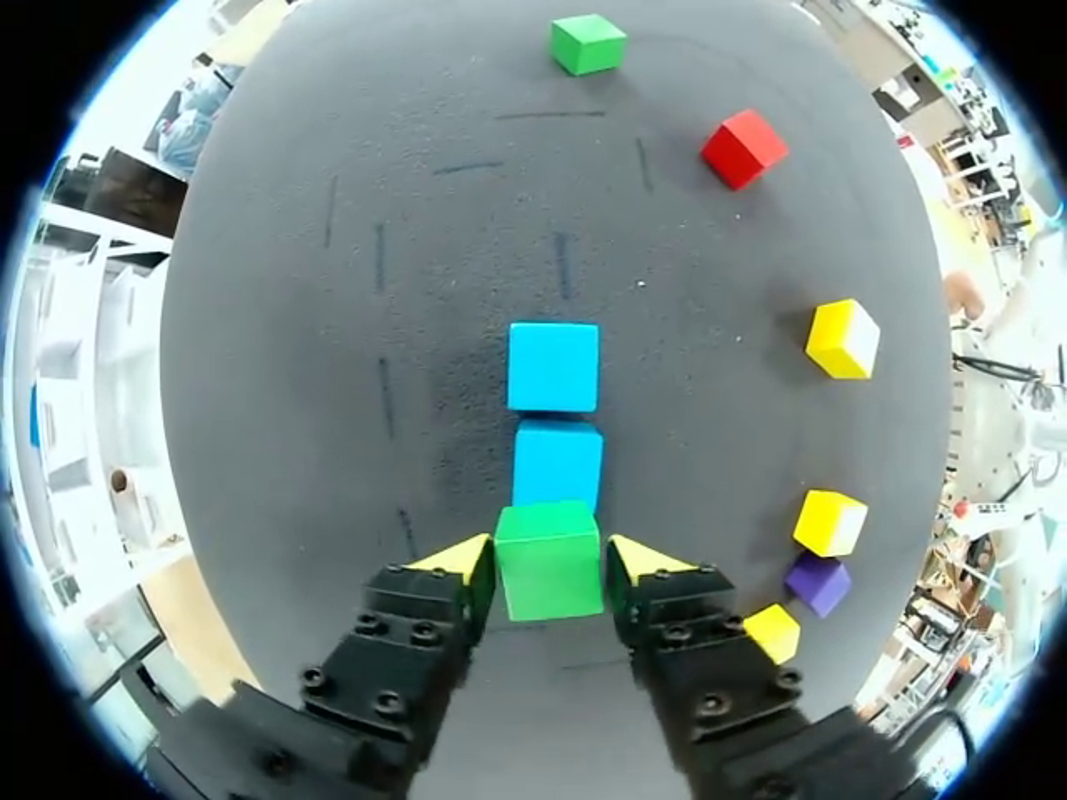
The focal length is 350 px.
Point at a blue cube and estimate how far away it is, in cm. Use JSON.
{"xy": [554, 357], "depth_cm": 11.8}
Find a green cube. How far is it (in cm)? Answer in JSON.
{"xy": [546, 540], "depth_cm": 9.3}
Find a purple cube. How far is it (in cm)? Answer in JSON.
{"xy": [821, 582], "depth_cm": 13.7}
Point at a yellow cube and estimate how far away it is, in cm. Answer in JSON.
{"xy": [831, 517], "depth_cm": 13.4}
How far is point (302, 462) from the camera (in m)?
0.148
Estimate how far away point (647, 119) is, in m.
0.138
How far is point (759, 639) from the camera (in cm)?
14.2
